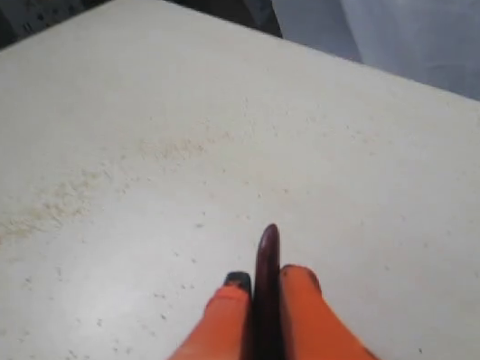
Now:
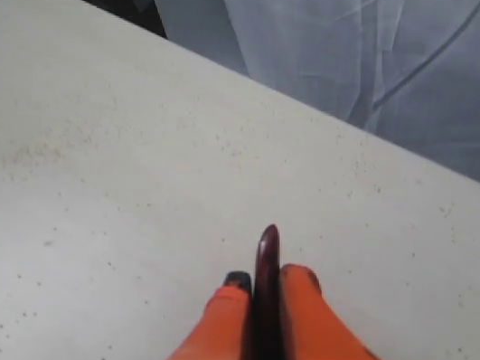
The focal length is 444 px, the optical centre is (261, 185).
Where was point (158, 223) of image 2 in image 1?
[295, 208]
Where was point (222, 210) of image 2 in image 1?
[357, 195]
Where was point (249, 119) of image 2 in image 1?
[378, 108]
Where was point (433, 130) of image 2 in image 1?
out of view
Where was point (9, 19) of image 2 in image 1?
[152, 37]
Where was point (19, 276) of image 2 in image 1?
[175, 253]
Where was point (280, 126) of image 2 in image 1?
[412, 112]
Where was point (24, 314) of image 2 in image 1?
[181, 286]
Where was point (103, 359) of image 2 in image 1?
hidden
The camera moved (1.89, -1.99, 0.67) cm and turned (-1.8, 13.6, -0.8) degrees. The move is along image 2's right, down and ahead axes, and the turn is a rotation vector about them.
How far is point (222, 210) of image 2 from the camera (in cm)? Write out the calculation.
Match in image 1: (357, 195)
Lens distortion: small
Without the rotation = (357, 195) rotated by (1.8, -13.6, 0.8) degrees = (250, 181)
Shift in y = 181 - 210 = -29 px
Pixels from centre = 181 - 185 = -4 px
Depth = (focal length · move down - pixels from centre · move ahead) / shift = (444 · (-1.99) - (-4) · 0.67) / (-29) = (-883.56 - (-2.68)) / (-29) = -880.88 / (-29) = 30.4 cm
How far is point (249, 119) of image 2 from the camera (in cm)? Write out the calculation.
Match in image 1: (378, 108)
Lens distortion: small
Without the rotation = (378, 108) rotated by (1.8, -13.6, 0.8) degrees = (271, 97)
Shift in x = 271 - 249 = 22 px
Pixels from centre = 271 - 261 = 10 px
Depth = (focal length · move right - pixels from centre · move ahead) / shift = (444 · 1.89 - 10 · 0.67) / 22 = (839.16 - 6.7) / 22 = 832.46 / 22 = 37.8 cm
